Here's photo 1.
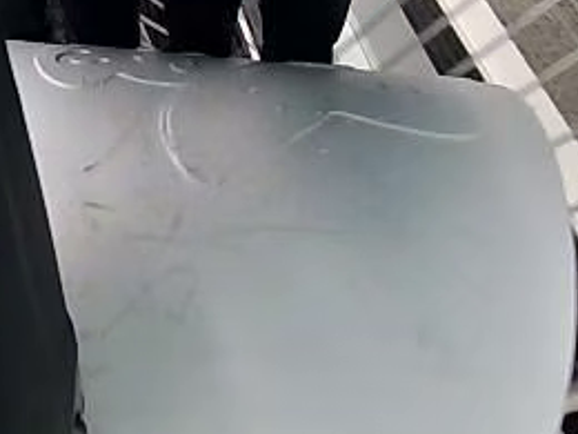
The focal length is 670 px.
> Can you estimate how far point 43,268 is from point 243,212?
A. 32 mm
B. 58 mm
A.
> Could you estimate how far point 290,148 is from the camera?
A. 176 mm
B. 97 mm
B.
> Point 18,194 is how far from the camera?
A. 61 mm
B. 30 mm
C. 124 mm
A.
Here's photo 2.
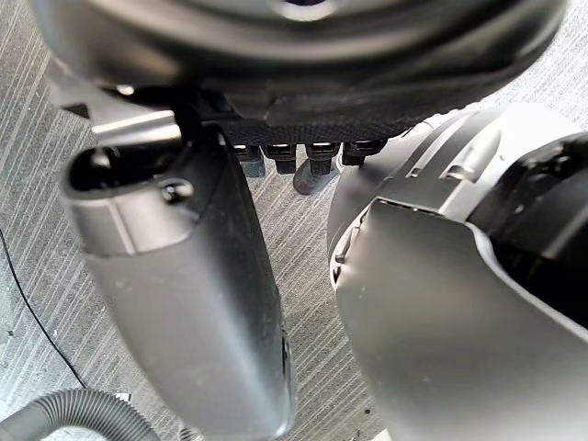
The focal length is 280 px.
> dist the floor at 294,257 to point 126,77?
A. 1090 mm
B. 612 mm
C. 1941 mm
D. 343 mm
B.
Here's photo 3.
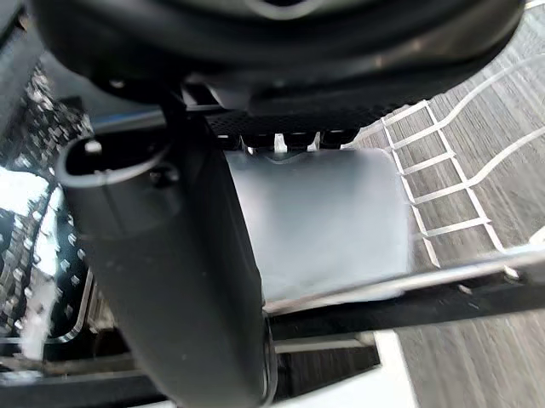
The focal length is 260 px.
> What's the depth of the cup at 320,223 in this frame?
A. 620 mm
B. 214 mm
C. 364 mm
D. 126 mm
D.
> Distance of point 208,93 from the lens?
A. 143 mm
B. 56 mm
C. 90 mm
B.
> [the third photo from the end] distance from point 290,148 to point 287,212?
10 mm
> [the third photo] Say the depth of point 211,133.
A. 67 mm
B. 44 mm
A.
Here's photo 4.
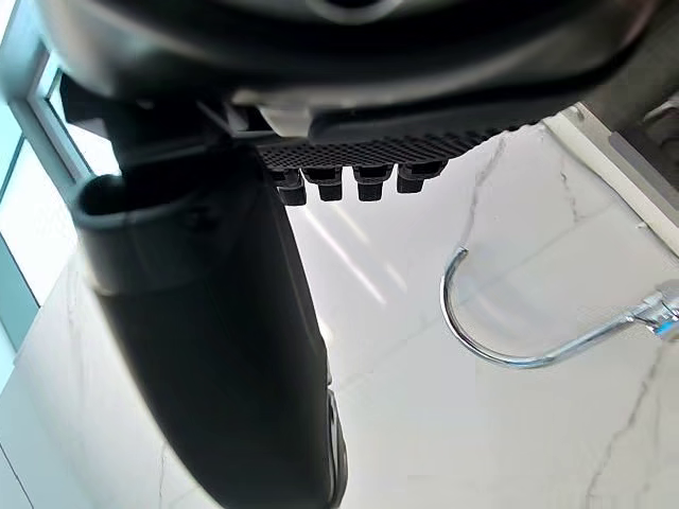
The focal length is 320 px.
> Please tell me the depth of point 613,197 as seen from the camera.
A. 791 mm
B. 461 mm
B.
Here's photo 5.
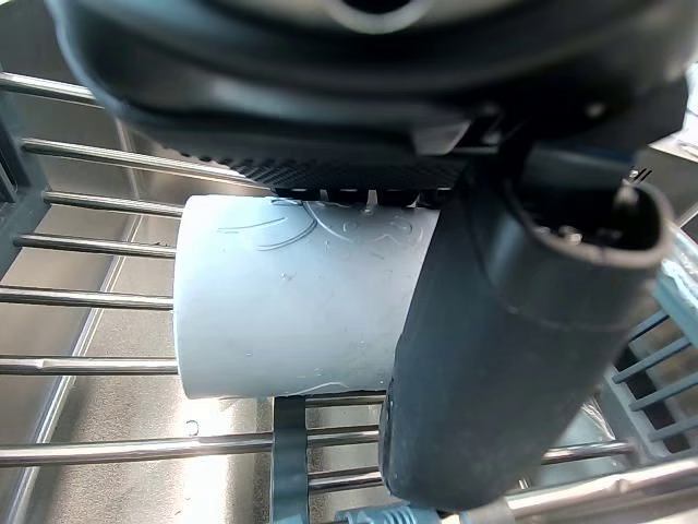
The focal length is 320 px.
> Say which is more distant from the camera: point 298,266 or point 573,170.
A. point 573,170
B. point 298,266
B.
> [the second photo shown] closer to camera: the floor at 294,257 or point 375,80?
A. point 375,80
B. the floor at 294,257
A.
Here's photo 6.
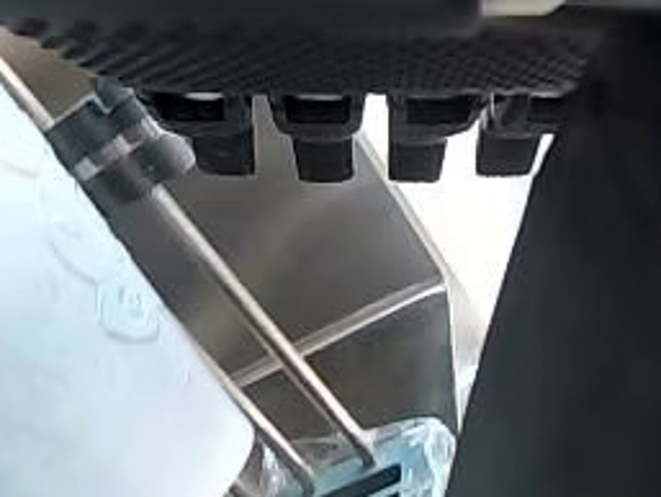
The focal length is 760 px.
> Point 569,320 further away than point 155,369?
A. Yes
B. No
B.
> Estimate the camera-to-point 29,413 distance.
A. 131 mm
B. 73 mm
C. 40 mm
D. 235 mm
A.
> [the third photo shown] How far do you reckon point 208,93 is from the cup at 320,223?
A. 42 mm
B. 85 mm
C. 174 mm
B.
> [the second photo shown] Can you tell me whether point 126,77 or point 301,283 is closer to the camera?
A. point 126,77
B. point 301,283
A.
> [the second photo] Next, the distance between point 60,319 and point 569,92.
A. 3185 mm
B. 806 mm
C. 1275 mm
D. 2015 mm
C.
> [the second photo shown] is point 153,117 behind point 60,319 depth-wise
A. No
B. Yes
A.
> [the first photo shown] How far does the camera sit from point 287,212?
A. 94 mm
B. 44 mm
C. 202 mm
A.
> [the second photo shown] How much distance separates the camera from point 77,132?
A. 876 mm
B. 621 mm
B.
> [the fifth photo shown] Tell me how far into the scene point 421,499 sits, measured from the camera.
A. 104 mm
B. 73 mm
B.
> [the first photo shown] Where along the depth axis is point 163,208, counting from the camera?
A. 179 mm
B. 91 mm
B.
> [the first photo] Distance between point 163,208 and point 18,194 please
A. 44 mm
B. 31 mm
B.
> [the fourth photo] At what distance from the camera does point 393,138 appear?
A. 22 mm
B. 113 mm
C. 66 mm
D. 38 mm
C.
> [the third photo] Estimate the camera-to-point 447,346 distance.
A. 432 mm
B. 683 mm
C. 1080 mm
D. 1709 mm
A.
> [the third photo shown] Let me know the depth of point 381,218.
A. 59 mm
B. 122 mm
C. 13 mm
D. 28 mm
B.
